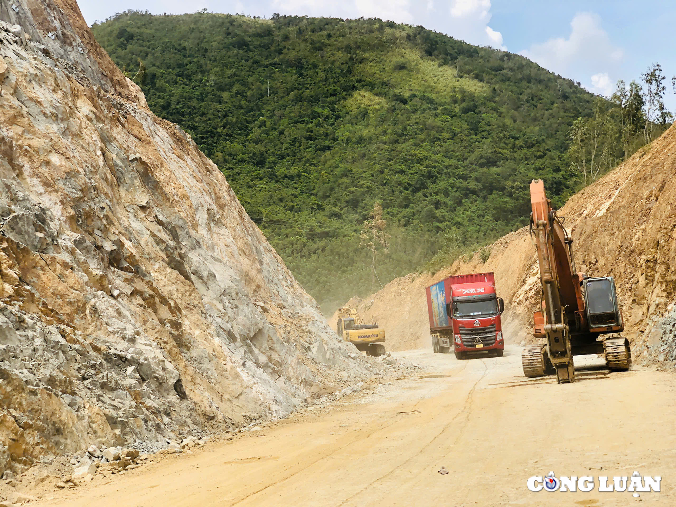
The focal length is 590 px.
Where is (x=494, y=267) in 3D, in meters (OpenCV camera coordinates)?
(12.00, 1.04, 45.28)

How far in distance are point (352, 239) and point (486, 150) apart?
23.7 metres

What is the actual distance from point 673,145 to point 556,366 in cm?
1591

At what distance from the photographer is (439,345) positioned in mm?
34938

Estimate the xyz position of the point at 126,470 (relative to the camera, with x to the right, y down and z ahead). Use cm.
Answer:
(-311, 320, 871)

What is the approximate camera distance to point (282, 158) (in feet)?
252

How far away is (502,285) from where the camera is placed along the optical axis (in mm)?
42188

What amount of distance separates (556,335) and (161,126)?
15.0 meters

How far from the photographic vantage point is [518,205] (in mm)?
69250

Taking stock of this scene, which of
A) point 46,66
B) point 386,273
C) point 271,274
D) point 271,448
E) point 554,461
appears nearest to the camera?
point 554,461

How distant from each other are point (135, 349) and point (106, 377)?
1.19 m

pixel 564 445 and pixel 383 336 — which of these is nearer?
pixel 564 445

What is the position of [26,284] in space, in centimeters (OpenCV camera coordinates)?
(-530, 53, 1006)

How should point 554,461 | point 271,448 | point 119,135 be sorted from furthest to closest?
point 119,135
point 271,448
point 554,461

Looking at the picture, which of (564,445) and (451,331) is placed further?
(451,331)

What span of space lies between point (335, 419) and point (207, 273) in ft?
19.3

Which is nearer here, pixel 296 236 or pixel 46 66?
pixel 46 66

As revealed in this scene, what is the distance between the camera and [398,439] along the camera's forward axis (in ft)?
33.4

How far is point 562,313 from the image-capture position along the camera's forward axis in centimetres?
1525

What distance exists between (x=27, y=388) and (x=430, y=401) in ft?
31.4

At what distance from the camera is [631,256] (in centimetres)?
2536

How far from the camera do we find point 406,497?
6.68 m

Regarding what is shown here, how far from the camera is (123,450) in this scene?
29.9ft
